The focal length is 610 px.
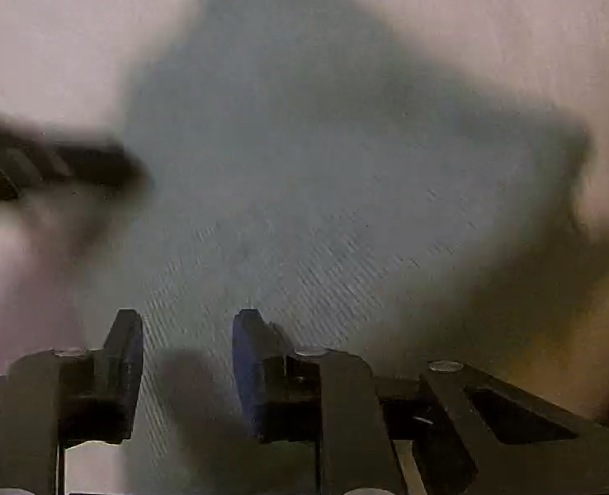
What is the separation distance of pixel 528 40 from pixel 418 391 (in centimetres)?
17.2

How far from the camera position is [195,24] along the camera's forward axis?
0.324 metres

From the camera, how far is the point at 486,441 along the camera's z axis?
0.074m

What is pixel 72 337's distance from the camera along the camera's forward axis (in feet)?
0.910

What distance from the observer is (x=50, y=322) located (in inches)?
11.54

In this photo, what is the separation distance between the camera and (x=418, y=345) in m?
0.197

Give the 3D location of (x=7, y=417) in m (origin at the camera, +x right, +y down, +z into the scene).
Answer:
(-0.038, 0.023, 0.073)

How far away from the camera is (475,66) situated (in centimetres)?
22.5

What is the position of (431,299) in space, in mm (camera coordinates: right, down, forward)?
(42, 17, 200)

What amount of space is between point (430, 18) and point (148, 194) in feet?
0.499

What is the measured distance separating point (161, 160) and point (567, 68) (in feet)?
0.623

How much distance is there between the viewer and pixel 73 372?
0.092 m

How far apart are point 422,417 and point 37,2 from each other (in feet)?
1.634

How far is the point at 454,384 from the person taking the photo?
0.299 ft

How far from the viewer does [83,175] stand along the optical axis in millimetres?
253

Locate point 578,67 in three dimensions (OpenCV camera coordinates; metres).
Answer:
(0.104, -0.062, 0.206)
